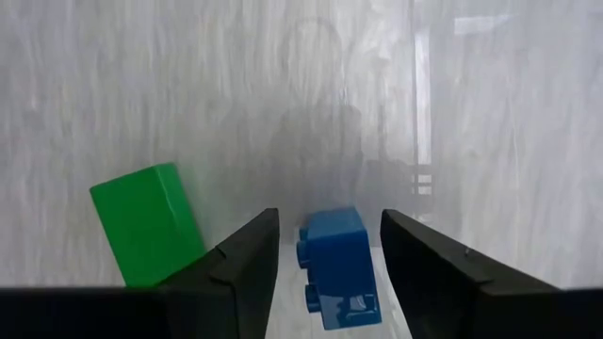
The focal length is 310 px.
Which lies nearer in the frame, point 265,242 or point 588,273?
point 265,242

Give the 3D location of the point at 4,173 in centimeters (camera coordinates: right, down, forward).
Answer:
(-13.4, 0.2, 13.6)

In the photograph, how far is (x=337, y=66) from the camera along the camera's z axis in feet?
0.400

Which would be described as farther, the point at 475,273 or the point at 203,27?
the point at 203,27

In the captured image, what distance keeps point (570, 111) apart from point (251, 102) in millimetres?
126

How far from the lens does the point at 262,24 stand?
0.401 feet

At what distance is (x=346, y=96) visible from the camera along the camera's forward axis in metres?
0.123

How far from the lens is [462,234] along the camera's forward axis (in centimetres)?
12.6

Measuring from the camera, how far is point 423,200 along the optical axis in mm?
125

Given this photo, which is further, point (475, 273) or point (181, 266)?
point (181, 266)

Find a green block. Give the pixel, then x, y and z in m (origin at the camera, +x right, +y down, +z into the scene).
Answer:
[147, 221], at (-0.060, 0.020, 0.118)

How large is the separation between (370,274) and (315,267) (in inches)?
0.69

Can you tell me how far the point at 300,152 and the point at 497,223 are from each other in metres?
0.086

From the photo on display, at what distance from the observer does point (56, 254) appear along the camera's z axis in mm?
139

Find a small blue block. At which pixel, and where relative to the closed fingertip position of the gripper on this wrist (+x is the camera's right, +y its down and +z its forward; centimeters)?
(336, 266), offset (0.0, 1.2, -1.3)

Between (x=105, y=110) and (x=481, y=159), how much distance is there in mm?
158

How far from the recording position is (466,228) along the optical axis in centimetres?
12.5

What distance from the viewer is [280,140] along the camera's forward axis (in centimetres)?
12.7

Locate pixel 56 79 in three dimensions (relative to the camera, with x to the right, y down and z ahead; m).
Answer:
(-0.106, -0.039, 0.130)
